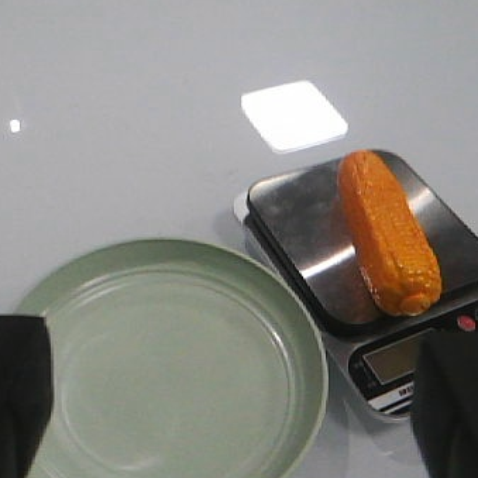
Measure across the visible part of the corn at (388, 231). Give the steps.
Physical span ≈ 4.1 cm
Edges: (355, 247), (415, 219)
Apparent span = √((415 - 355)² + (247 - 219)²) = 66 px
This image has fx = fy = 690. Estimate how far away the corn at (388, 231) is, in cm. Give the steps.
Depth = focal length · physical span / apparent span = 690 · 4.1 / 66 = 42.9 cm
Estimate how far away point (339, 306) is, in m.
0.430
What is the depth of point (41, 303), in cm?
43.7
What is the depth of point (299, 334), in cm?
43.1
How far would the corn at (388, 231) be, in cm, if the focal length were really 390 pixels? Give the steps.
Depth = focal length · physical span / apparent span = 390 · 4.1 / 66 = 24.2 cm
